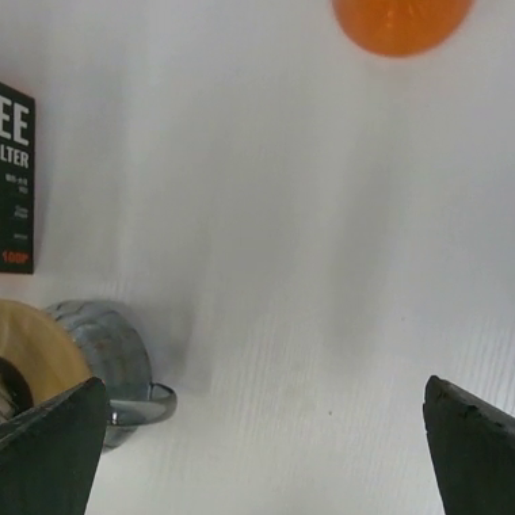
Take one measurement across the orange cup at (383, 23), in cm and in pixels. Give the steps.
Real span ≈ 7.6 cm
Endpoints: (339, 23), (461, 23)
Span in pixels = 461 − 339 = 122 px
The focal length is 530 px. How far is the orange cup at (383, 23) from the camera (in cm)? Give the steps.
Distance from the camera = focal length × real span ÷ span in pixels = 530 × 7.6 ÷ 122 = 33.0 cm
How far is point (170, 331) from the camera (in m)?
0.37
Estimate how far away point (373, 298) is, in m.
0.34
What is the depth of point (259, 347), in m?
0.36
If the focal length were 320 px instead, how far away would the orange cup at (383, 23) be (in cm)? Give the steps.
Distance from the camera = focal length × real span ÷ span in pixels = 320 × 7.6 ÷ 122 = 19.9 cm
